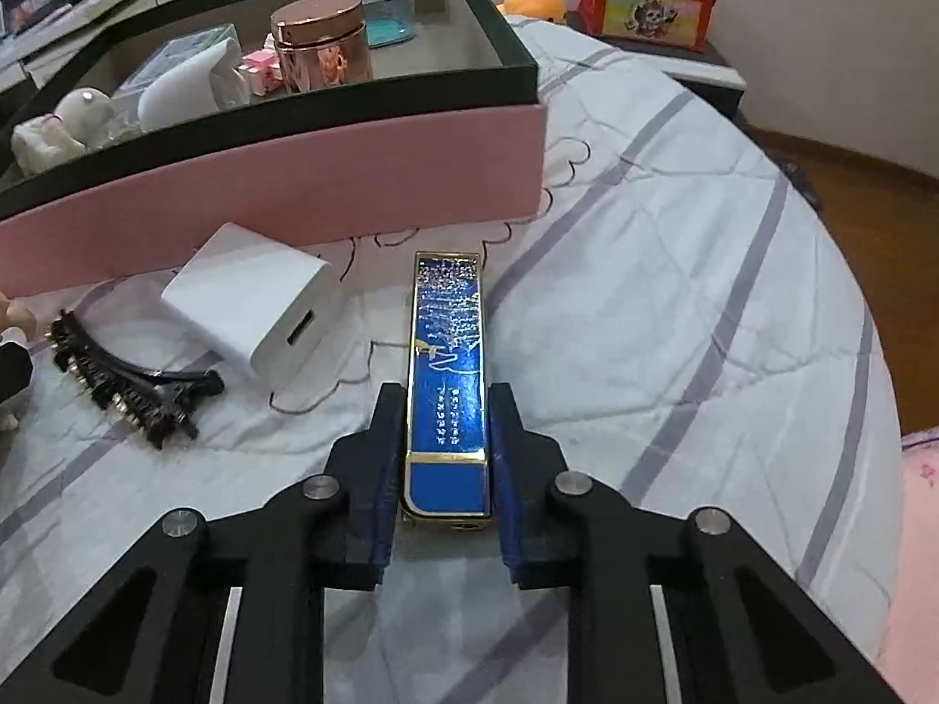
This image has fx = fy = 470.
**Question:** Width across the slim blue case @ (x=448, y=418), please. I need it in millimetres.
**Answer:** 18 millimetres

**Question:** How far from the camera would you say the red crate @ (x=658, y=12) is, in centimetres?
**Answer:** 92.1 centimetres

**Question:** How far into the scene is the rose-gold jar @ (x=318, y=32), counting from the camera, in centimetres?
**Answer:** 18.2 centimetres

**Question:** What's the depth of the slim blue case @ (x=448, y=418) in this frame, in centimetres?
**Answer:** 10.7 centimetres

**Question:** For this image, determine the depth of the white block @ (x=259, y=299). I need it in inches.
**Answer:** 5.1 inches

